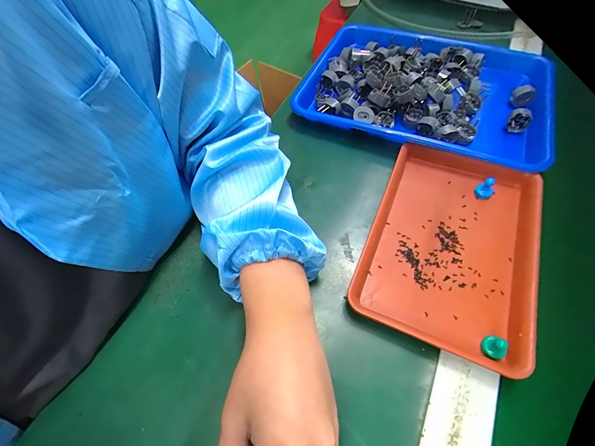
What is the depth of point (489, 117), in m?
0.412
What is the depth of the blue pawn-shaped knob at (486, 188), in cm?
33.7
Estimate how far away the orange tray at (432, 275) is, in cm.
30.9
